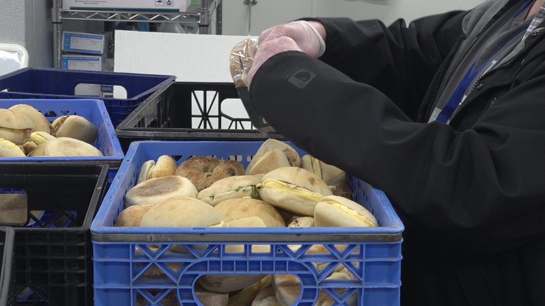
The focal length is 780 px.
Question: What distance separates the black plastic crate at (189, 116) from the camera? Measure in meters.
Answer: ~1.532 m

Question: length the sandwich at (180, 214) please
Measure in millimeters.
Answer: ~85 mm

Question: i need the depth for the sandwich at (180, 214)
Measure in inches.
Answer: ~34.0 in

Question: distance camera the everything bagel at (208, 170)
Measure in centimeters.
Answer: ~109.4 cm

